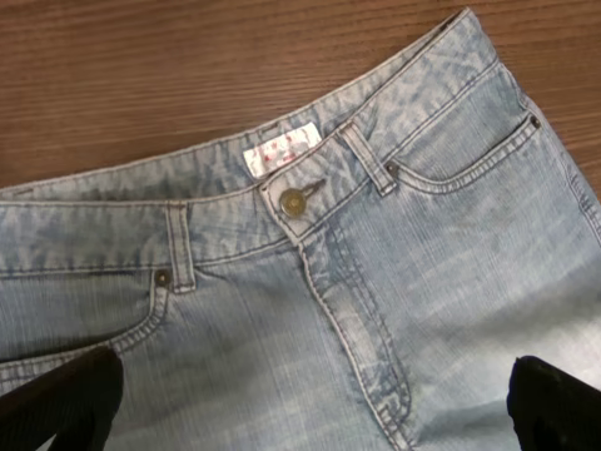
<question>What's the z-distance of the spot at pixel (386, 254) from the camera? Answer in a sentence.</question>
<answer>The image puts the spot at pixel (386, 254) at a depth of 276 mm.</answer>
<question>How far is it from the spot at pixel (4, 137) over to the spot at pixel (386, 254)? Answer in a sentence.</question>
<answer>A string stretched from the spot at pixel (4, 137) to the spot at pixel (386, 254) would measure 244 mm.</answer>
<question>What's the distance from my viewpoint to the spot at pixel (482, 62)? Tell me briefly.</question>
<answer>The depth of the spot at pixel (482, 62) is 279 mm.</answer>
